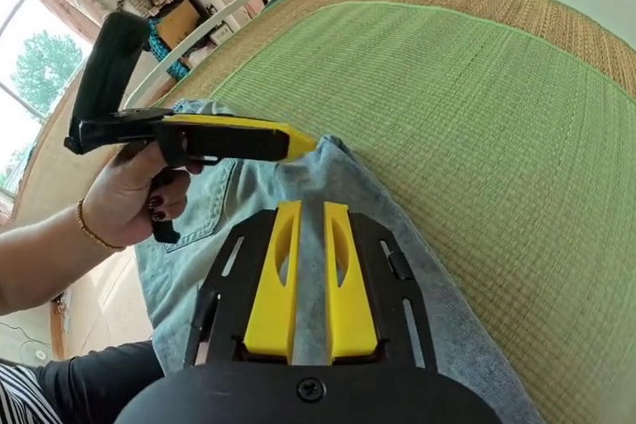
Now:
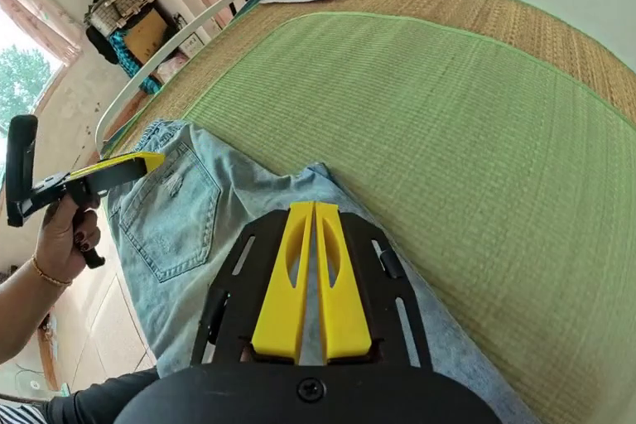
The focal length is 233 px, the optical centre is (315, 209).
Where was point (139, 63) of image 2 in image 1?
[169, 49]
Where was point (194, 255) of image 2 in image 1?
[202, 226]
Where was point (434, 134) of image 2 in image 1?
[461, 117]
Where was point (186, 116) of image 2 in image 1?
[212, 96]
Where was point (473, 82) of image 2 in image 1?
[502, 70]
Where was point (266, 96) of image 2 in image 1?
[291, 77]
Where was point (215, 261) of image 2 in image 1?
[220, 234]
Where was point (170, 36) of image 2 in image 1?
[200, 23]
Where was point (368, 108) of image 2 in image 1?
[393, 89]
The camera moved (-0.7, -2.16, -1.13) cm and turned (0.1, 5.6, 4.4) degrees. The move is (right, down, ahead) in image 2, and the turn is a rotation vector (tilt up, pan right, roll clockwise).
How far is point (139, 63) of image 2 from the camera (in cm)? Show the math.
Same point in image 1: (169, 49)
Lens distortion: too large to triangulate
Depth ≈ 114.7 cm
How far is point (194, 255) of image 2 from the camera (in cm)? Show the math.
Same point in image 1: (202, 226)
Lens distortion: too large to triangulate
Depth ≈ 23.2 cm
